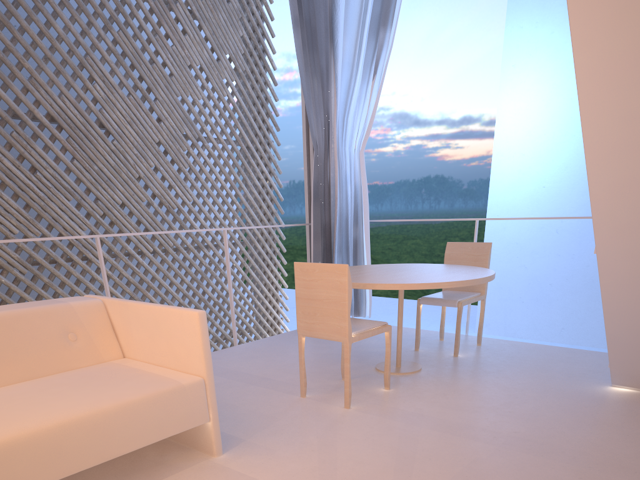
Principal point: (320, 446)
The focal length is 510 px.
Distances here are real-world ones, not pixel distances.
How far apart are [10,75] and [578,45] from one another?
3.27 meters

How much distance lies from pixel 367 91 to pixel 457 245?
0.76 metres

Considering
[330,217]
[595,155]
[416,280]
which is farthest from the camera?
[330,217]

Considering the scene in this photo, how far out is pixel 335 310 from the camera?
56.5 inches

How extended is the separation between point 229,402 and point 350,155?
142 cm

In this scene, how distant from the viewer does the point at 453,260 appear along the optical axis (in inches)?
83.6

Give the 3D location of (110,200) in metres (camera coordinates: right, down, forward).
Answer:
(-1.37, -1.62, 3.38)

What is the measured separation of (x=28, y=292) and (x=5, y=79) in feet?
3.60

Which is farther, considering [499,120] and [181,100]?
[499,120]

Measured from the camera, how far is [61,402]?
3.29 feet

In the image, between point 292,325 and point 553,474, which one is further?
point 292,325

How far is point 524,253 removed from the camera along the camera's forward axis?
25.5 ft

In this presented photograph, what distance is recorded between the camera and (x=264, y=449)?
129cm

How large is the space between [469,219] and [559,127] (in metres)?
6.36

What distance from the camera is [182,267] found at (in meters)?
4.01

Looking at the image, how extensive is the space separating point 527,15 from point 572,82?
108cm

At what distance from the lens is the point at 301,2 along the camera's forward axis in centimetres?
200

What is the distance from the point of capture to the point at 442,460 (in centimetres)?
120

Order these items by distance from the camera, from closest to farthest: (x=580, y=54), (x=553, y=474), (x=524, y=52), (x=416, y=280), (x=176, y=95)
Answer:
1. (x=580, y=54)
2. (x=553, y=474)
3. (x=416, y=280)
4. (x=176, y=95)
5. (x=524, y=52)

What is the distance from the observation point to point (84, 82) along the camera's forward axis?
122 inches

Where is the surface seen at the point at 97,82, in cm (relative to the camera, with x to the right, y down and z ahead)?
(-137, -224, 316)

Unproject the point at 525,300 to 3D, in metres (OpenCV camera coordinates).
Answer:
(3.20, -2.26, 7.98)

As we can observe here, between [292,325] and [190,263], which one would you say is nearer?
[190,263]
